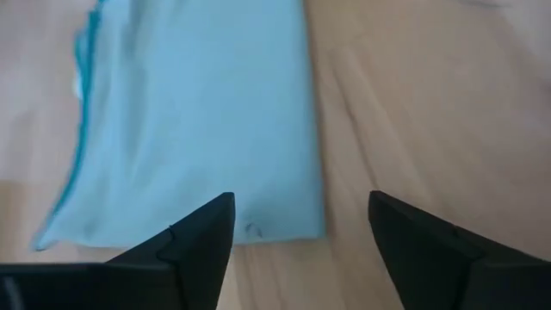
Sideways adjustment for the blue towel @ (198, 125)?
58 mm left
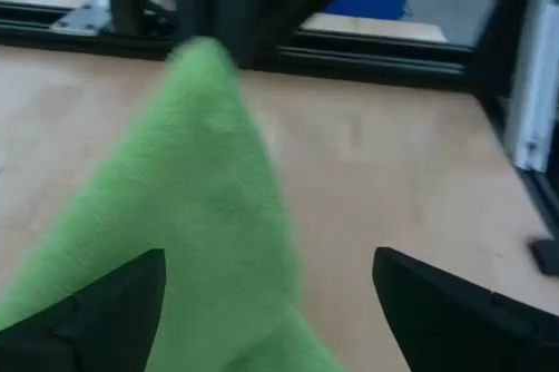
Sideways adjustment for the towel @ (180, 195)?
30 mm left
